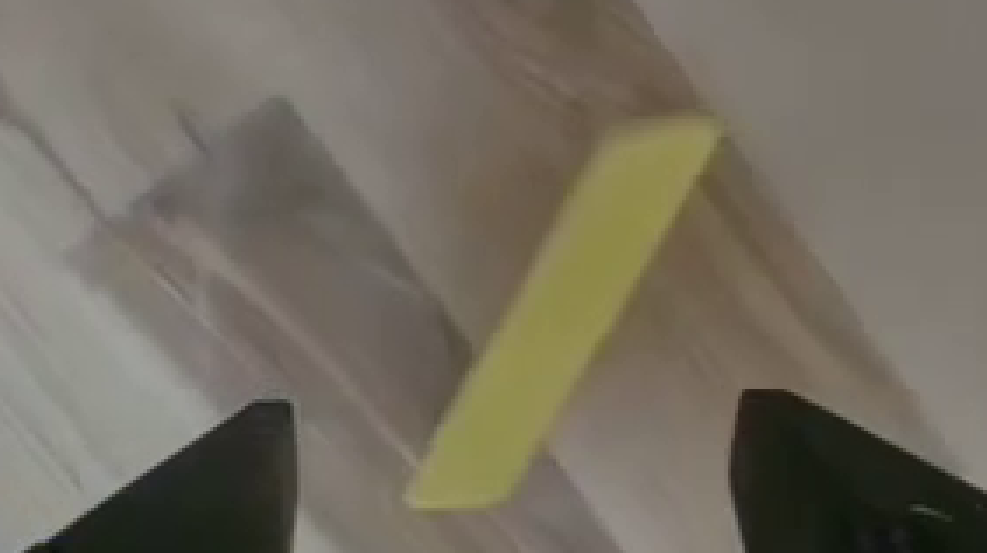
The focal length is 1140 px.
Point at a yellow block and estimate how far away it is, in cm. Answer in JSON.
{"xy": [638, 180], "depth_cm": 14.2}
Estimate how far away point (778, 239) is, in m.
0.146
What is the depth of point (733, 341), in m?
0.150
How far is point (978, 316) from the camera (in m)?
0.144
